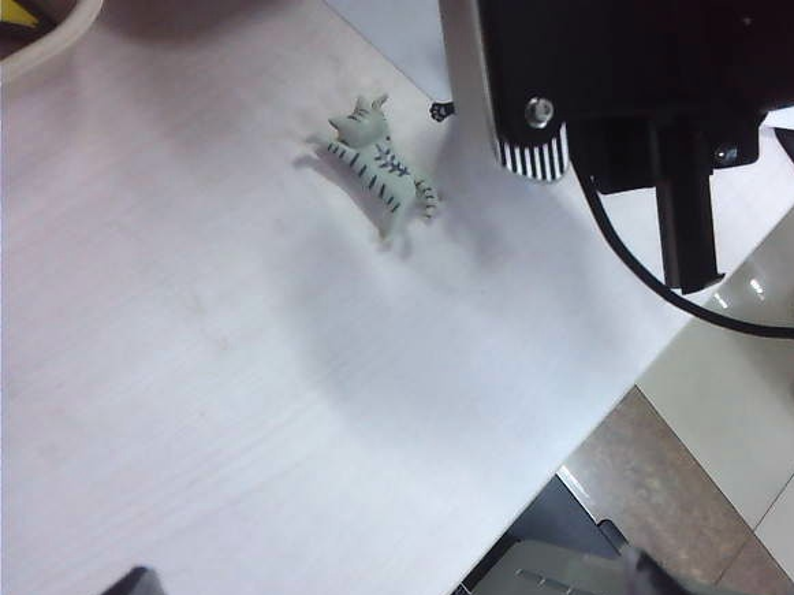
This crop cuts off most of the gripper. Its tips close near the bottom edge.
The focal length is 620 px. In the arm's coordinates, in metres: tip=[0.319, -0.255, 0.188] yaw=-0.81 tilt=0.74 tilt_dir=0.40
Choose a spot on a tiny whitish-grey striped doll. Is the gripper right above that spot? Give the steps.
Tiny whitish-grey striped doll: pixel (362, 144)
Spot straight below the gripper: (294, 492)
Error right in the picture ≈ 0.016 m
Error up in the picture ≈ 0.140 m
Picture right, in the arm's axes = (cos(yaw), sin(yaw)) = (cos(-0.81), sin(-0.81)) = (0.689, -0.724)
Picture up, in the arm's axes = (-sin(yaw), cos(yaw)) = (0.724, 0.689)
Move = error right · picture right + error up · picture up = 0.016 · (0.689, -0.724) + 0.140 · (0.724, 0.689) = (0.112, 0.085) m
Target = tip + move = (0.319, -0.255) + (0.112, 0.085) = (0.431, -0.170) m
Distance to move = √(0.112² + 0.085²) = 0.141 m
Lined up (within 0.02 m)? 0.141 ≥ 0.02, so no
